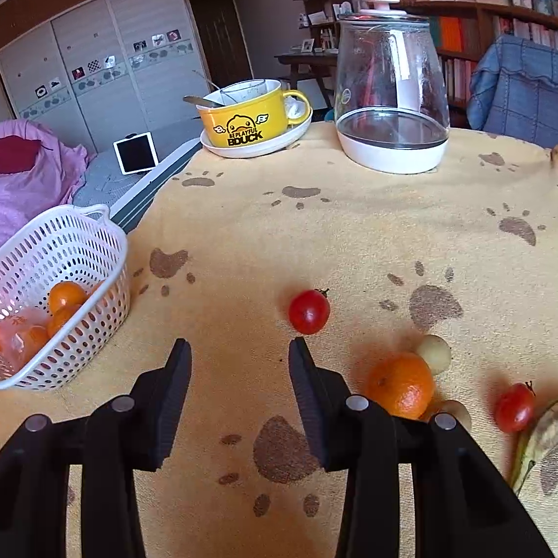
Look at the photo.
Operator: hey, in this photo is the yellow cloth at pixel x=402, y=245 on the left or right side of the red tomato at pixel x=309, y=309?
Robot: right
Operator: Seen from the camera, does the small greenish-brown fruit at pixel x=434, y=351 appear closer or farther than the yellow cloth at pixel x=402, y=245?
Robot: closer
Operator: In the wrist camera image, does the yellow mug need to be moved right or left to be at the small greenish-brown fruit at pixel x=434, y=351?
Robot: right
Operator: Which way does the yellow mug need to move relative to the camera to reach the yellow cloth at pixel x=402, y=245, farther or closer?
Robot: closer
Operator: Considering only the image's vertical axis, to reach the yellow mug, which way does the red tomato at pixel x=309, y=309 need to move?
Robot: up
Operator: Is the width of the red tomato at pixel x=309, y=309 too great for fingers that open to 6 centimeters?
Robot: No
